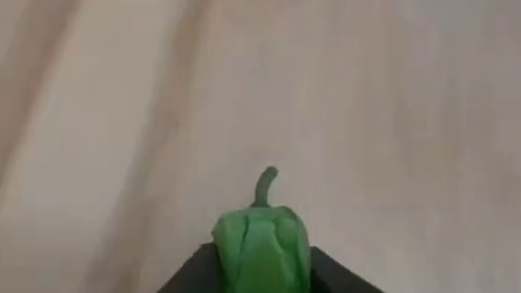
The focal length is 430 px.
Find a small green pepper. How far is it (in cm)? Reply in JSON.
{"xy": [261, 273], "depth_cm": 8.9}
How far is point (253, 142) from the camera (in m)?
0.129
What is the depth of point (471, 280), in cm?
10.8
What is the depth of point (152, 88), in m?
0.140
